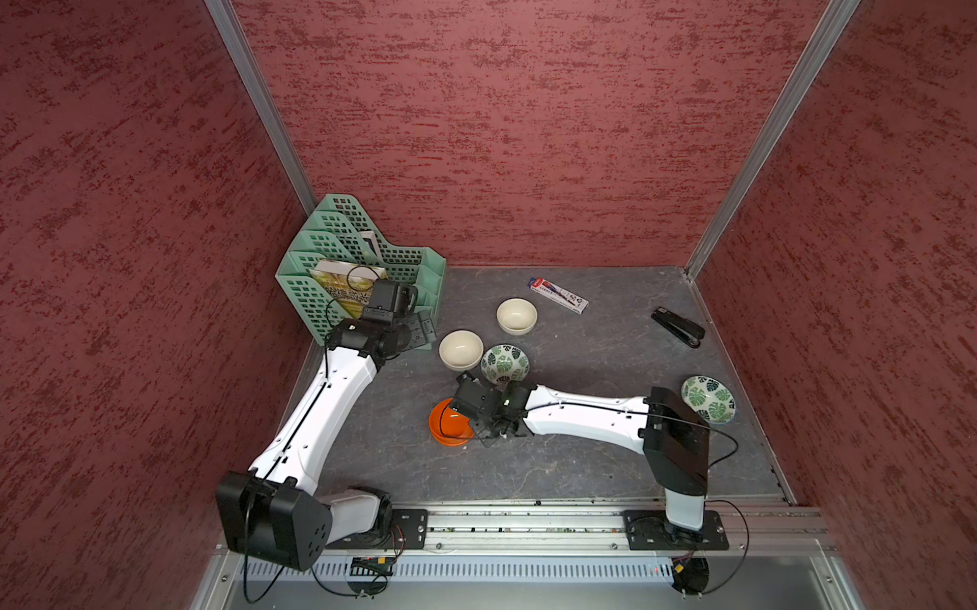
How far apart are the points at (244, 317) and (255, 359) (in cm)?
10.4
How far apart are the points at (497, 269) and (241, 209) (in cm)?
71.1
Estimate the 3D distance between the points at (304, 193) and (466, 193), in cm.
44.6
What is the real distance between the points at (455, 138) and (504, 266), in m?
0.460
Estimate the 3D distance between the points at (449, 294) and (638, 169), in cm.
65.2
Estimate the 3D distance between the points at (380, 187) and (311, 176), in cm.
18.4
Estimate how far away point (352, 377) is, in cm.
48.9
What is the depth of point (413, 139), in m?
0.928
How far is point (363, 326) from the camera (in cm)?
54.2
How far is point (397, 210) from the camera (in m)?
1.095
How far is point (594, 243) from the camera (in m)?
1.196
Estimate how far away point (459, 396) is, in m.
0.635
